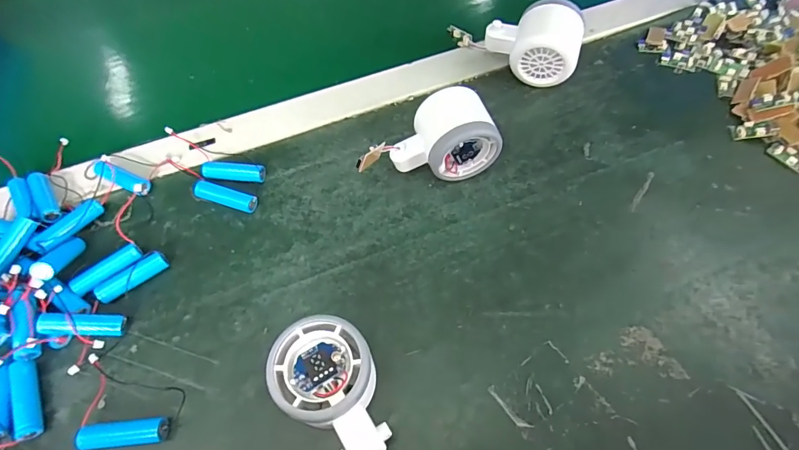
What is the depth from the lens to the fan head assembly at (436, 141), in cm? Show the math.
Edge pixels: (360, 172), (460, 85)
True size across the line of sight ~ 10.7 cm
Apparent size = sqrt((460 - 360)**2 + (172 - 85)**2) = 133 px
Focal length ~ 430 px
Distance = focal length * true size / apparent size = 430 * 10.7 / 133 = 34.6 cm
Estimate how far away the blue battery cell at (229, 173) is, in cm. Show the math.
Edge pixels: (200, 169), (265, 174)
True size across the line of sight ~ 5.6 cm
Apparent size = sqrt((265 - 200)**2 + (174 - 169)**2) = 65 px
Distance = focal length * true size / apparent size = 430 * 5.6 / 65 = 37.0 cm
